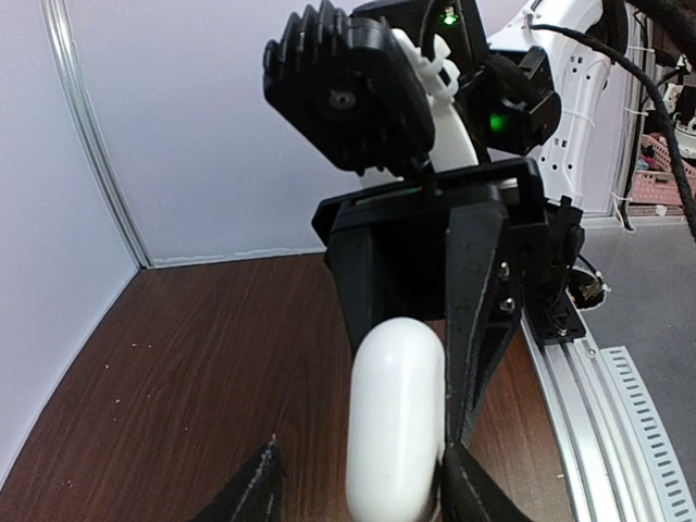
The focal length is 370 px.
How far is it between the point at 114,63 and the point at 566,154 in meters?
0.748

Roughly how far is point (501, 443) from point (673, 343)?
0.284 metres

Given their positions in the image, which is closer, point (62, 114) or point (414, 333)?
point (414, 333)

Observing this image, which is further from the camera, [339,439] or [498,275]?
[339,439]

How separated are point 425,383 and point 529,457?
296 mm

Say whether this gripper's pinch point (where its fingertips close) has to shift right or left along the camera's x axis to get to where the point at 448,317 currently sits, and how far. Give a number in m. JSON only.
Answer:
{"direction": "right", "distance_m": 0.027}

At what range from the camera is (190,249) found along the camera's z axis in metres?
0.733

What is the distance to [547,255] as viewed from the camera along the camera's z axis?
0.462ft

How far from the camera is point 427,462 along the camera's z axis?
0.084 m

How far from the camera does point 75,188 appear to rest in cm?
55.2

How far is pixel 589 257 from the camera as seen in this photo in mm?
518

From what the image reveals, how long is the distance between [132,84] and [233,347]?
1.694ft

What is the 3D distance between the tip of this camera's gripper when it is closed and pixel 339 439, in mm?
283

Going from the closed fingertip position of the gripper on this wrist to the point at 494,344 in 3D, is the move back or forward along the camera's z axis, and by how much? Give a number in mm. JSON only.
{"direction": "forward", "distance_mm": 38}

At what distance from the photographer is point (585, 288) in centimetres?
46.0

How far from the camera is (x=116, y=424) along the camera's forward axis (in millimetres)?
380

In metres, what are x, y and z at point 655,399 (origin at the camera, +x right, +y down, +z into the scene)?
(0.336, 0.144, 0.301)

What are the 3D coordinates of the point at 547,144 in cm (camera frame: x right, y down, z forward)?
(21.3, -14.3, 35.5)

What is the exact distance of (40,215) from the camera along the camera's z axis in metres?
0.468

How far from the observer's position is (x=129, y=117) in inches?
22.32

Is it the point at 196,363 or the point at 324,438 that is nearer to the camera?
the point at 324,438

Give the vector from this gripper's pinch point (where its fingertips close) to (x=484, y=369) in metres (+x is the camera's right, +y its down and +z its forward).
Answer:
(0.044, -0.018, 0.029)

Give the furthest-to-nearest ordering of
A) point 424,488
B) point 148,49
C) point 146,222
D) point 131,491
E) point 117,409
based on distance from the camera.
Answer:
point 146,222 → point 148,49 → point 117,409 → point 131,491 → point 424,488

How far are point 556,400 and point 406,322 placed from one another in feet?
1.105

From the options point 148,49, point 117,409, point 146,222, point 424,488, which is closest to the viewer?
point 424,488

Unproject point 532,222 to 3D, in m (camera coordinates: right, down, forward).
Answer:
(0.069, -0.020, 0.132)

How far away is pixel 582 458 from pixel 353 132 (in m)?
0.361
